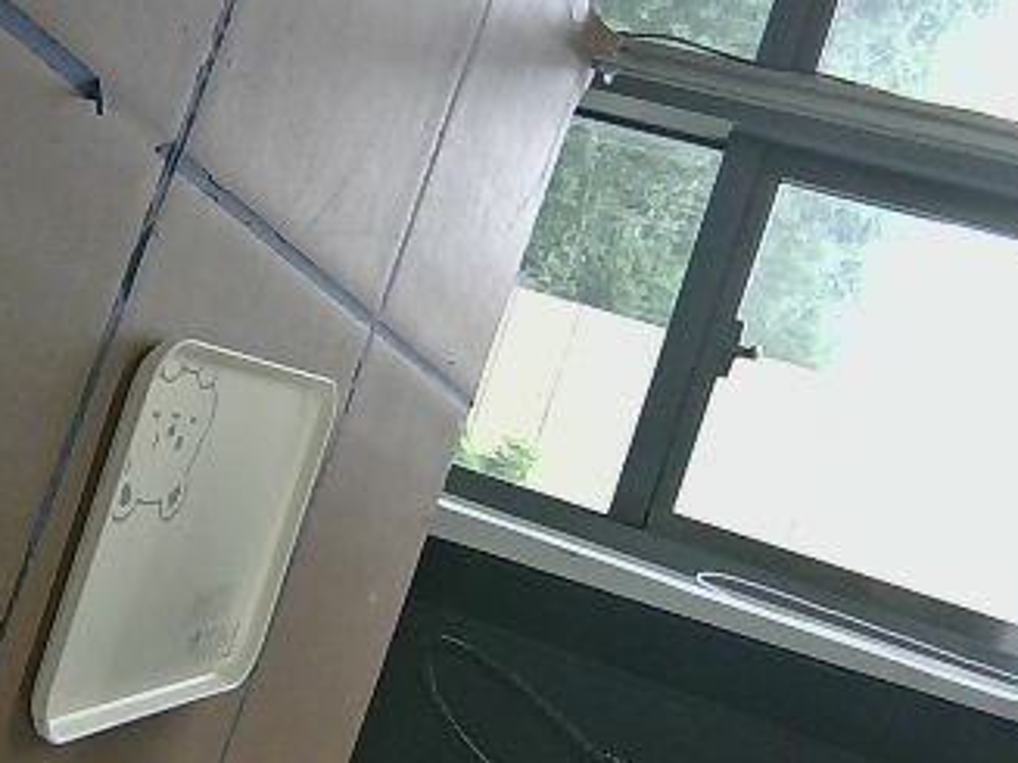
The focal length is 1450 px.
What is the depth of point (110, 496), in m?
0.735
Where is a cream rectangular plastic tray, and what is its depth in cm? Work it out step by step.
Location: (203, 493)
Edges: (130, 720), (247, 355)
Size in pixels = √((247 − 130)² + (720 − 355)²) = 383 px
Actual size ≈ 22.4 cm
Depth = focal length × actual size ÷ size in pixels = 1450 × 22.4 ÷ 383 = 84.8 cm
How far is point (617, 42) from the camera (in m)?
1.470
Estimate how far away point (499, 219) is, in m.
1.335
